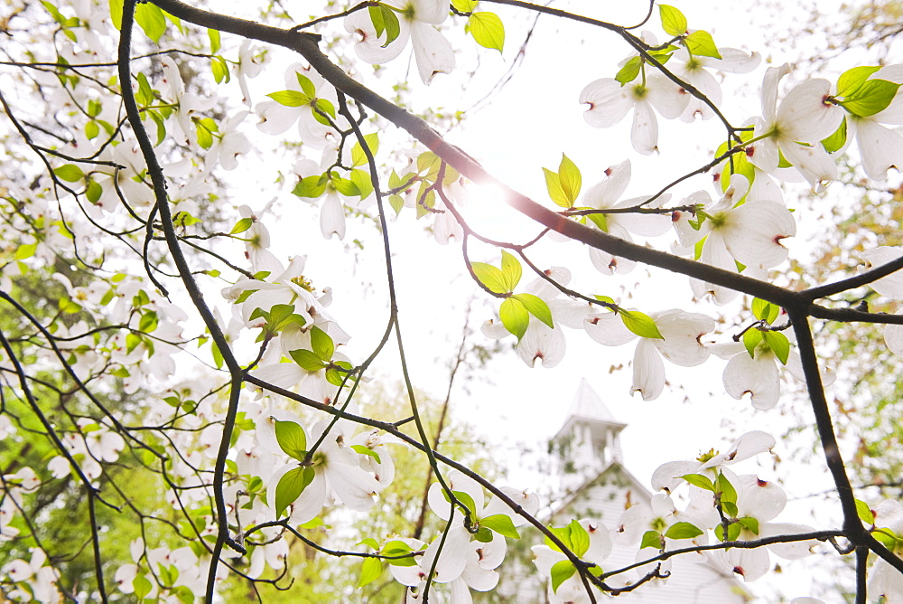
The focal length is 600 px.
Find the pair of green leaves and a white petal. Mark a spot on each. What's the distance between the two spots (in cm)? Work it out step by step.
Pair of green leaves: pixel (294, 475), depth ≈ 40.9 cm
White petal: pixel (431, 51), depth ≈ 43.3 cm
Offset across the image ≈ 31.2 cm
Depth offset = 43.3 − 40.9 = 2.4 cm
Total distance = √(offset across the image² + depth offset²) = √(31.2² + 2.4²) = 31.3 cm
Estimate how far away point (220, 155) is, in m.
0.548
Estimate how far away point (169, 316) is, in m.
0.616
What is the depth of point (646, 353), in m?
0.415
